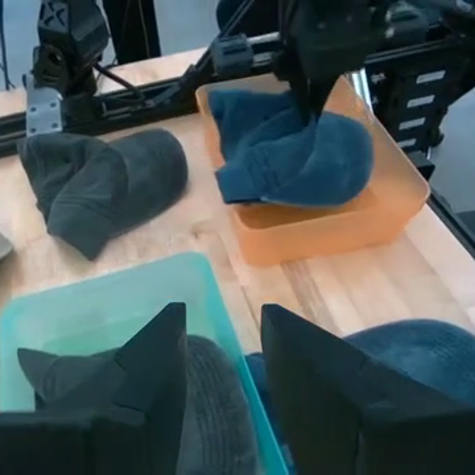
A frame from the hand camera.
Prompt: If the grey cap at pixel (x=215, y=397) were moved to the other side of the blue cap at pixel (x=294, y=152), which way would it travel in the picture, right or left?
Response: Right.

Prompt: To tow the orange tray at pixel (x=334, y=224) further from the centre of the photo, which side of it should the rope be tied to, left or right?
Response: Right.

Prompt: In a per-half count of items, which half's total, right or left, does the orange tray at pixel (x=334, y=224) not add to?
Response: Left.

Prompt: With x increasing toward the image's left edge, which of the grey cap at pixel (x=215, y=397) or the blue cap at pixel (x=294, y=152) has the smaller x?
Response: The blue cap.

